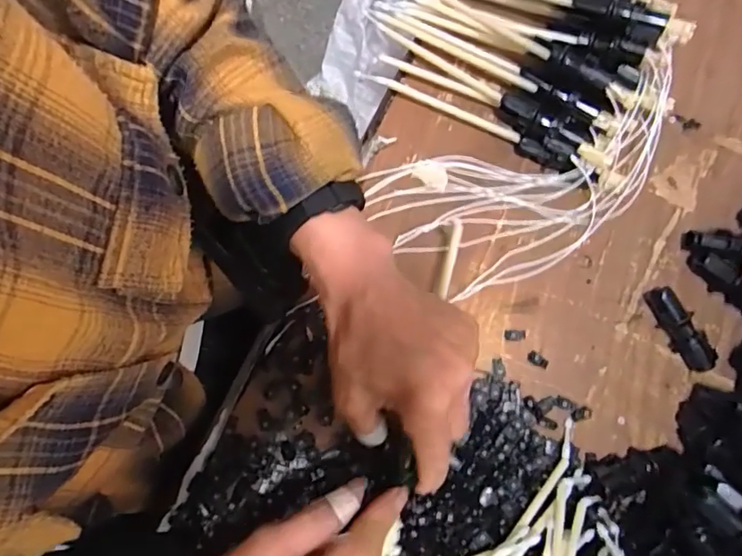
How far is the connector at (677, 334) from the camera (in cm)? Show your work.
Endpoints: (655, 287), (706, 371)
Real size ~ 7.3 cm
Size in pixels = sqrt((706 - 655)**2 + (371 - 287)**2) = 98 px
Focal length ~ 540 px
Distance from the camera = focal length * real size / size in pixels = 540 * 7.3 / 98 = 40.2 cm
